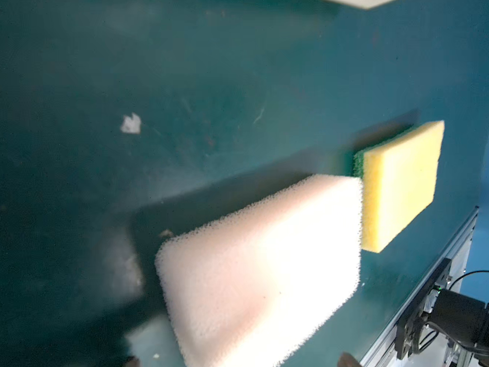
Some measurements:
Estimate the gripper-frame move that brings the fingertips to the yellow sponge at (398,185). Right: 114mm, up: 27mm, forward: 105mm.
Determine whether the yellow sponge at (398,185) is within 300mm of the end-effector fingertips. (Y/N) Y.
